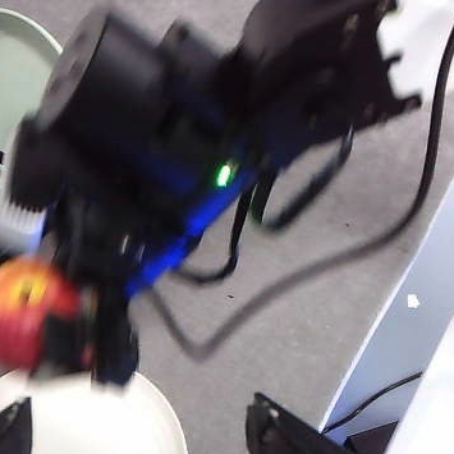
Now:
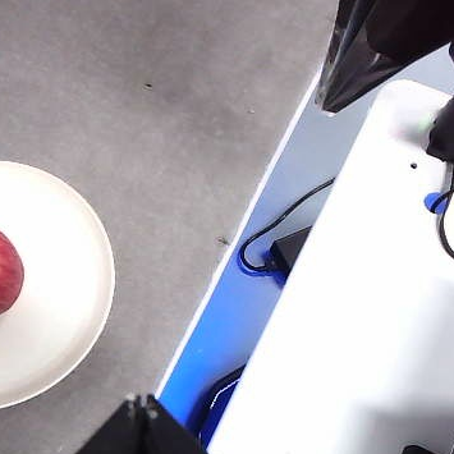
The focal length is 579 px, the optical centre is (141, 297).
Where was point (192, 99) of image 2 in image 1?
[270, 311]
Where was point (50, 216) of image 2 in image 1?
[131, 411]
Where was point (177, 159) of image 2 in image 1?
[254, 365]
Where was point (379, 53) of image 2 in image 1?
moved
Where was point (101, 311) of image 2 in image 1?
out of view
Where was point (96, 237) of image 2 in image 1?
[173, 435]
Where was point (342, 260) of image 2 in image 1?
out of view
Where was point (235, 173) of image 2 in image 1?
[310, 384]
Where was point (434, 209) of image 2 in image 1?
out of view
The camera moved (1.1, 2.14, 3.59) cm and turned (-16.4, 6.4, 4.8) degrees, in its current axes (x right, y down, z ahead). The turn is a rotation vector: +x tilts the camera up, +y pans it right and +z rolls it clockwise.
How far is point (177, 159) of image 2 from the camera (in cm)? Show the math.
Same point in image 1: (254, 365)
Lens distortion: small
Without the rotation = (254, 365) rotated by (16.4, -6.4, -4.8) degrees = (187, 191)
Disparity in y = 191 - 159 = 32 px
Pixels from centre = 191 - 297 = -106 px
Depth = (focal length * move down - pixels from centre * move ahead) / disparity = (579 * 2.14 - (-106) * 3.59) / 32 = (1239.06 - (-380.54)) / 32 = 1619.6 / 32 = 50.6 cm
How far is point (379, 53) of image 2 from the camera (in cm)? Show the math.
Same point in image 1: it moved, so can't triangulate
Estimated depth: about 25.6 cm
